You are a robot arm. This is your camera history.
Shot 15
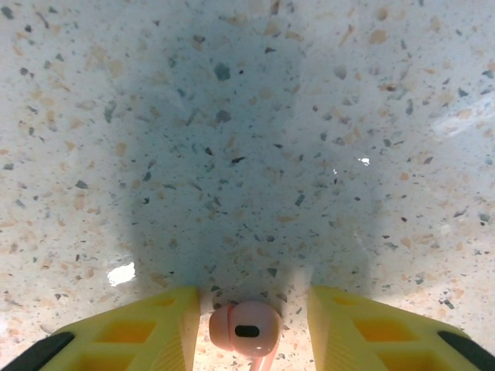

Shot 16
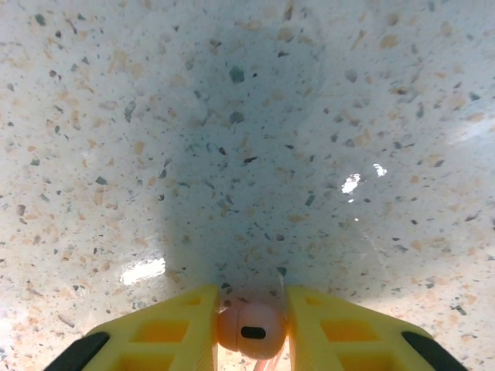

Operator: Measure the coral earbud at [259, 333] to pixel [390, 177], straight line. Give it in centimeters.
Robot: 5.6 cm
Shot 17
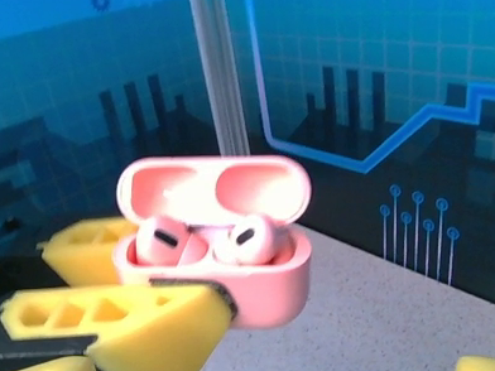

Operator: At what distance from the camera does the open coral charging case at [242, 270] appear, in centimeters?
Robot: 14.1 cm
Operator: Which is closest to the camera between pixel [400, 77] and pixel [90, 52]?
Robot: Pixel [400, 77]
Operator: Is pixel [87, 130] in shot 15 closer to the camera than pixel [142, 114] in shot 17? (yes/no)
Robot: Yes
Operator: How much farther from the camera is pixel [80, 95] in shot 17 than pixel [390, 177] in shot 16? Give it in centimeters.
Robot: 66.5 cm
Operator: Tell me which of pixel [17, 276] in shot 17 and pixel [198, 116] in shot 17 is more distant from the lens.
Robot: Pixel [198, 116] in shot 17
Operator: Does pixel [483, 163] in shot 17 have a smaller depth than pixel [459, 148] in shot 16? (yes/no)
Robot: No
